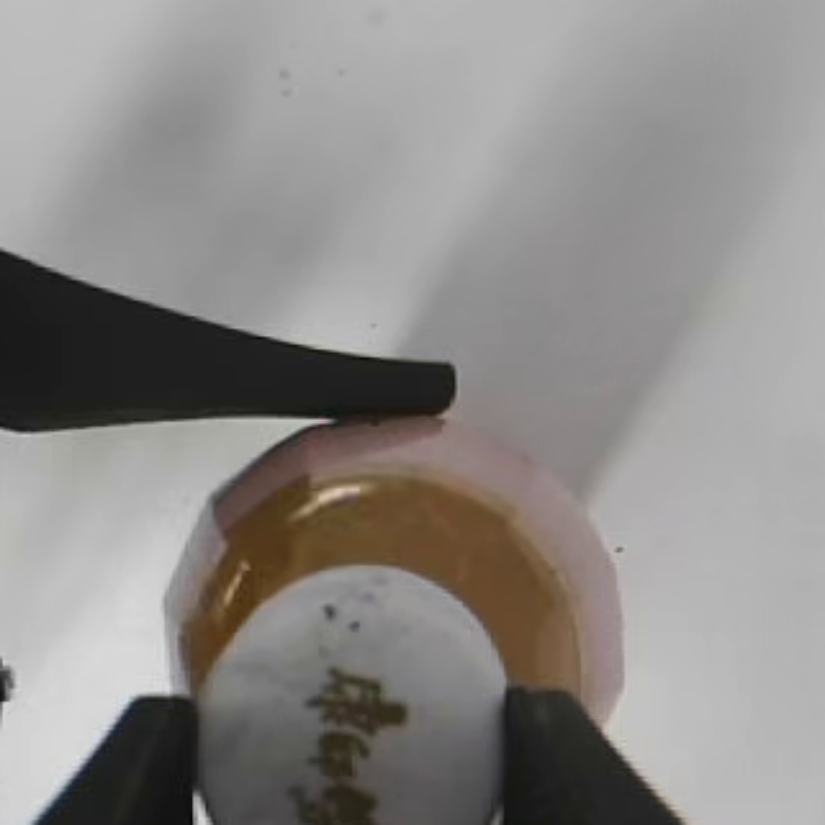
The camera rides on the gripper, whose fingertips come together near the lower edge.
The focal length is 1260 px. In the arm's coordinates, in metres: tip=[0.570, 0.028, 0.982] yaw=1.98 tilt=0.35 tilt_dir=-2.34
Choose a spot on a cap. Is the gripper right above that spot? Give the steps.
Cap: at (353, 738)
Where the gripper would land: (354, 787)
Offset right in the image ~ 0.001 m
Offset up in the image ~ 0.007 m
Image right, in the arm's axes = (cos(yaw), sin(yaw)) = (cos(1.98), sin(1.98)) = (-0.398, 0.917)
Image up, in the arm's axes = (-sin(yaw), cos(yaw)) = (-0.917, -0.398)
Move = offset right * image right + offset up * image up = 0.001 * (-0.398, 0.917) + 0.007 * (-0.917, -0.398) = (-0.007, -0.002) m
New position = tip + move = (0.570, 0.028) + (-0.007, -0.002) = (0.563, 0.026) m
Distance to move = sqrt((-0.007)**2 + (-0.002)**2) = 0.007 m
Lined up (within 0.02 m)? 0.007 < 0.02, so yes
